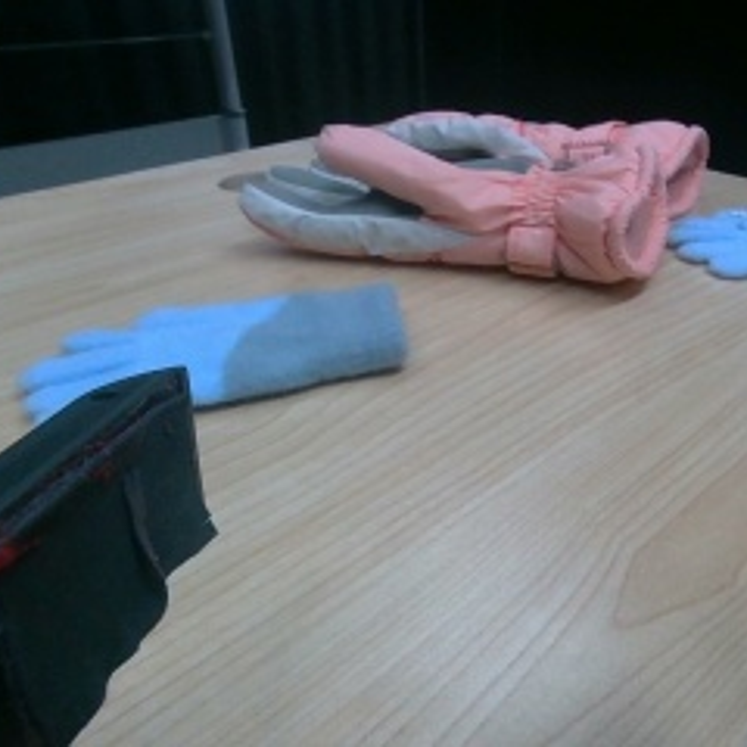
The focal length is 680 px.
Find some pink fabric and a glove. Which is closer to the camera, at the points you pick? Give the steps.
Pink fabric: at (571, 225), depth ≈ 29.1 cm
Glove: at (281, 343), depth ≈ 24.5 cm
Depths: 24.5 < 29.1
Closer: glove
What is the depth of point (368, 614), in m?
0.160
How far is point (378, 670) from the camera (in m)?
0.147
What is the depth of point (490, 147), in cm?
39.4
